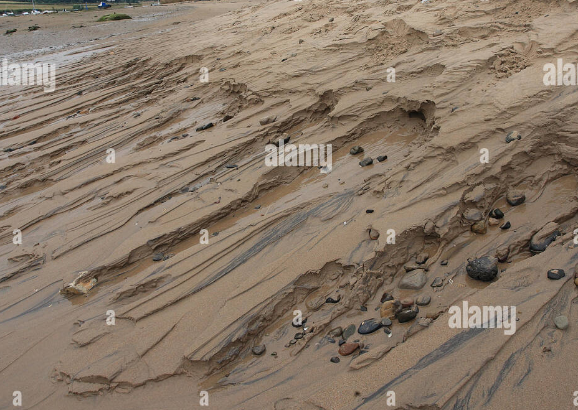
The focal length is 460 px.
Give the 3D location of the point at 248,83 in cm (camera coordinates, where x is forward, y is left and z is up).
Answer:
(671, 58, 179)

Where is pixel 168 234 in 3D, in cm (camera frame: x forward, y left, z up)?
(426, 110, -27)

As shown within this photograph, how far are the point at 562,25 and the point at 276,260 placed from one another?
4193 millimetres

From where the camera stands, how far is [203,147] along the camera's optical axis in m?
5.54

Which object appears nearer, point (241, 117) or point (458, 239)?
point (458, 239)

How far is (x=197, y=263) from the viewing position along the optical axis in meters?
3.86

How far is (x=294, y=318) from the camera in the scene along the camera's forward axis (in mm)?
3273

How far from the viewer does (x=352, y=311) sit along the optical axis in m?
3.21

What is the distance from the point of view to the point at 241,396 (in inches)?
110

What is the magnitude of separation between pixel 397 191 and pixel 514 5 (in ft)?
12.1

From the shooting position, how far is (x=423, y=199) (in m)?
3.83

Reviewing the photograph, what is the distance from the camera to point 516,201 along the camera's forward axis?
12.1 feet

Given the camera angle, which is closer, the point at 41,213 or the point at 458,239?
the point at 458,239

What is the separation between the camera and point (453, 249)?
3479 millimetres

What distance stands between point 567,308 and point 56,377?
10.5 feet

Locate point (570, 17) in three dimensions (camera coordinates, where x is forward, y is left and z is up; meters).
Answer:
(5.08, -3.19, 2.12)

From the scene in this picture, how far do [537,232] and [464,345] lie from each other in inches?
48.4

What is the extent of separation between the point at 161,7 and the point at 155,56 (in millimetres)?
26442

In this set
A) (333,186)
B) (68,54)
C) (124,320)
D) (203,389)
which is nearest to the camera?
(203,389)

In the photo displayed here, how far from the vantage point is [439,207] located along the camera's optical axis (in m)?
3.71

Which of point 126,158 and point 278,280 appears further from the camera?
point 126,158

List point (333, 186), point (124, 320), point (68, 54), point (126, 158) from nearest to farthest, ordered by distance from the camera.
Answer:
1. point (124, 320)
2. point (333, 186)
3. point (126, 158)
4. point (68, 54)

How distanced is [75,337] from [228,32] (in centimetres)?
846
